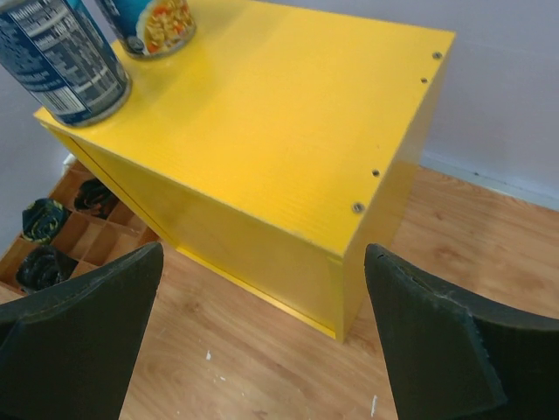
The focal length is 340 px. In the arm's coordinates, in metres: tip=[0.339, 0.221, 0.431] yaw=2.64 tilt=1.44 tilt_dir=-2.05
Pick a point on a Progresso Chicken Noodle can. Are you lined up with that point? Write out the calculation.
Progresso Chicken Noodle can: at (154, 28)
Where the gripper would land, going straight down: (317, 373)
Gap right in the picture ≈ -0.121 m
Gap up in the picture ≈ 0.262 m
Picture right, in the arm's axes = (cos(yaw), sin(yaw)) = (cos(2.64), sin(2.64)) = (-0.877, 0.481)
Picture up, in the arm's axes = (-sin(yaw), cos(yaw)) = (-0.481, -0.877)
Move = gap right × picture right + gap up × picture up = -0.121 × (-0.877, 0.481) + 0.262 × (-0.481, -0.877) = (-0.020, -0.288) m
New position = tip + move = (0.339, 0.221) + (-0.020, -0.288) = (0.319, -0.067) m
Length of the move = √((-0.020)² + (-0.288)²) = 0.289 m
Lined up (within 0.02 m)? 0.289 ≥ 0.02, so no
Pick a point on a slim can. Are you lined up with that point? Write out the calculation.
Slim can: at (55, 50)
Where the gripper would land, going straight down: (317, 373)
Gap right in the picture ≈ -0.167 m
Gap up in the picture ≈ 0.180 m
Picture right, in the arm's axes = (cos(yaw), sin(yaw)) = (cos(2.64), sin(2.64)) = (-0.877, 0.481)
Picture up, in the arm's axes = (-sin(yaw), cos(yaw)) = (-0.481, -0.877)
Move = gap right × picture right + gap up × picture up = -0.167 × (-0.877, 0.481) + 0.180 × (-0.481, -0.877) = (0.060, -0.238) m
New position = tip + move = (0.339, 0.221) + (0.060, -0.238) = (0.399, -0.017) m
Length of the move = √(0.060² + (-0.238)²) = 0.245 m
Lined up (within 0.02 m)? 0.245 ≥ 0.02, so no
